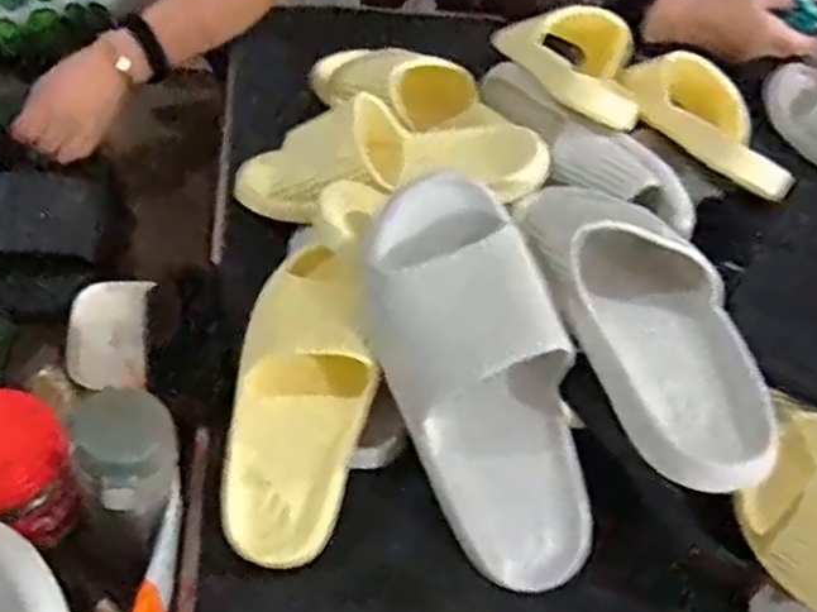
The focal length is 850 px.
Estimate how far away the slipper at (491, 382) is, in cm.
57.2
